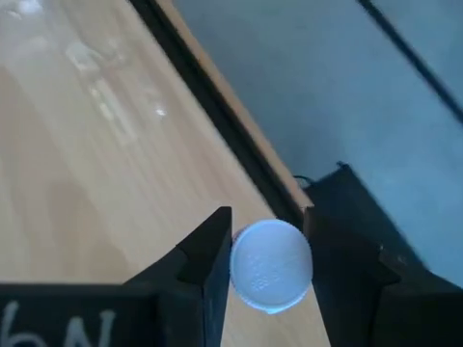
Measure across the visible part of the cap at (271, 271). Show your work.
Physical span ≈ 2.8 cm
Endpoints: (271, 219), (271, 314)
Span in the image = 314 − 219 = 95 px
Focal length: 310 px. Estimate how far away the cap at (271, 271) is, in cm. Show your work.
Depth = focal length × physical span ÷ span in the image = 310 × 2.8 ÷ 95 = 9.1 cm
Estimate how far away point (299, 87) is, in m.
1.324
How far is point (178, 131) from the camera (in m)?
0.206
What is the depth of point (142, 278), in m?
0.061
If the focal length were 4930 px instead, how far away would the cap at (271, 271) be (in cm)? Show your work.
Depth = focal length × physical span ÷ span in the image = 4930 × 2.8 ÷ 95 = 145.3 cm
